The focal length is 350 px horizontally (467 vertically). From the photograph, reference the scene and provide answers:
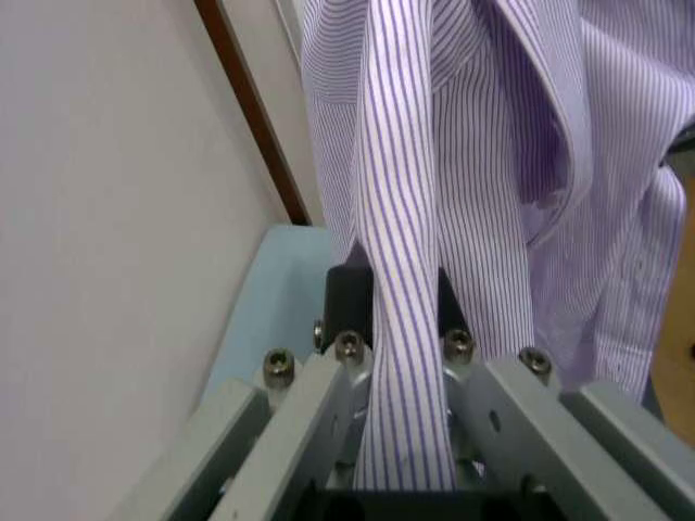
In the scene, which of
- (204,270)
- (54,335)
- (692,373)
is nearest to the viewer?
(54,335)

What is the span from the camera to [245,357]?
625mm

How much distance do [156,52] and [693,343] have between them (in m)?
1.460

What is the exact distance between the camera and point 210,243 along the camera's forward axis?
0.634 metres

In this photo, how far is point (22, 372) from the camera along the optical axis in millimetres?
357

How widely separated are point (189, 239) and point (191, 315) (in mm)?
96

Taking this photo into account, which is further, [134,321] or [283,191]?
[283,191]

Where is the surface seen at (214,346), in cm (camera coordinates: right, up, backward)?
(-23.6, -11.2, -63.2)

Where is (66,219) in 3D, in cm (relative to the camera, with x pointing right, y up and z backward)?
(-32.8, 3.9, -40.9)

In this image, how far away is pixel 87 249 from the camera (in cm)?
42.6

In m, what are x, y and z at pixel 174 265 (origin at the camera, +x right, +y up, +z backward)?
(-0.272, -0.002, -0.556)

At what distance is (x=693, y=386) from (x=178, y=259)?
1.315 meters

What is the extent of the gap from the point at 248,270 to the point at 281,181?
169mm

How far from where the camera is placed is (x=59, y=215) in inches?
15.87

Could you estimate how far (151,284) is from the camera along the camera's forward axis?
51.2 cm

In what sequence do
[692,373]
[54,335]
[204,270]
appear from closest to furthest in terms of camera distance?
[54,335] → [204,270] → [692,373]

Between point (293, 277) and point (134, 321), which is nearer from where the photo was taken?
point (134, 321)

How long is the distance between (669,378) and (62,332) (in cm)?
139.2

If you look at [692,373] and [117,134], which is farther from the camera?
[692,373]

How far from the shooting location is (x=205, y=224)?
624 mm

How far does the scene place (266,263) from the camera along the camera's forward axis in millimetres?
745

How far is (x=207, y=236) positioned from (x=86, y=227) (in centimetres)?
21.4

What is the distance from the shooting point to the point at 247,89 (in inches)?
27.00
